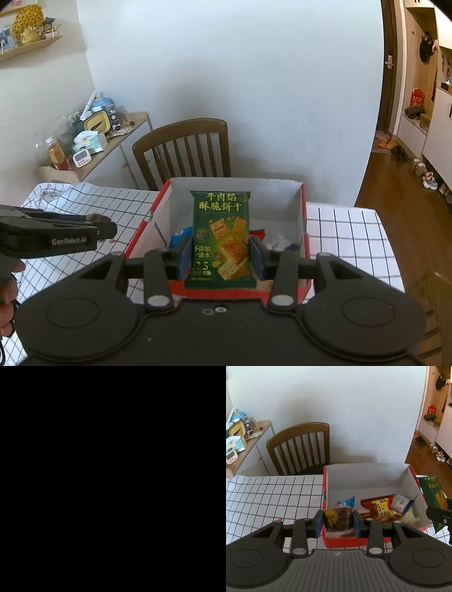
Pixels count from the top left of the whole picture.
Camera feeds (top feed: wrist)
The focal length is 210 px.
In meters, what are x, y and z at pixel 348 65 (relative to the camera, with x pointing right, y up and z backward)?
(0.598, 0.598, -0.727)

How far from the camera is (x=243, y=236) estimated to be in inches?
5.68

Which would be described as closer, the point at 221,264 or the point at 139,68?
the point at 221,264

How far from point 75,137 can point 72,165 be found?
193 mm

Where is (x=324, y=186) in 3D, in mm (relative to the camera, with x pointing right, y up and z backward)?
(650, 34, -1219)

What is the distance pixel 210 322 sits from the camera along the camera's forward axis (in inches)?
1.92

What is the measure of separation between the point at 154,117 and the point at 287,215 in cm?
101.1

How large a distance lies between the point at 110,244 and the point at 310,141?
1044mm

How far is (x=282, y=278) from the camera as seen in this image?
2.77 inches

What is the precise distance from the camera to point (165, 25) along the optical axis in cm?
77.3

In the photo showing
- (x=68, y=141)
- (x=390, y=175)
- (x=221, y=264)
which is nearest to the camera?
(x=221, y=264)

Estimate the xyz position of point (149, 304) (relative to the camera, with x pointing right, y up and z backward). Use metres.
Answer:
(-0.022, -0.034, -0.054)

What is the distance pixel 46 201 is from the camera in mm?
597

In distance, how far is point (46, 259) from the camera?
1.400ft

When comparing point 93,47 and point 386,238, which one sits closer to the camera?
point 386,238

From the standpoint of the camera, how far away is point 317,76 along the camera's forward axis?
32.14 inches

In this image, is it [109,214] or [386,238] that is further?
[109,214]

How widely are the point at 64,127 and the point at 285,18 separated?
118.2 centimetres

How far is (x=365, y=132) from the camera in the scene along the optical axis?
923 millimetres

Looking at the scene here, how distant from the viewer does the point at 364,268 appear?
32.4 cm

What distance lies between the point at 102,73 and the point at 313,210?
4.313 feet

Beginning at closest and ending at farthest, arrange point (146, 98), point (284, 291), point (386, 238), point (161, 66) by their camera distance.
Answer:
point (284, 291)
point (386, 238)
point (161, 66)
point (146, 98)

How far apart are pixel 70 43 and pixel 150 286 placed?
1406mm
